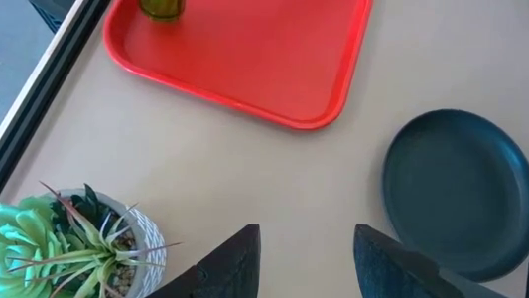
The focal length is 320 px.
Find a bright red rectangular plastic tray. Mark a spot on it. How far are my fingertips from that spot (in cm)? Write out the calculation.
Where the fingertips would meet: at (308, 239), depth ≈ 11.0 cm
Bright red rectangular plastic tray: at (259, 55), depth ≈ 48.8 cm
Forward = object depth − fingertip depth = 48.8 − 11.0 = 37.8 cm
Right of the fingertips ≈ -3.9 cm
Down from the fingertips ≈ -21.3 cm
Distance = √(forward² + right² + down²) = √(37.8² + (-3.9)² + (-21.3)²) = 43.6 cm
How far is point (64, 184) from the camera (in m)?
0.412
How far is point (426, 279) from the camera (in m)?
0.067
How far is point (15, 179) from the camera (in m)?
0.406
